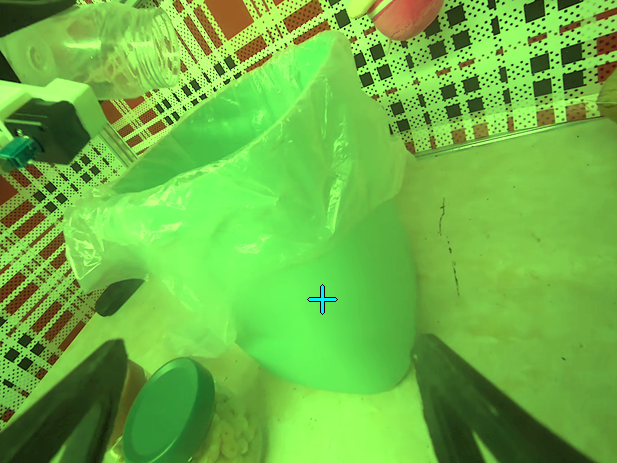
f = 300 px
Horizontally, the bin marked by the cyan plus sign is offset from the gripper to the right.
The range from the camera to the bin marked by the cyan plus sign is 20.4 cm.
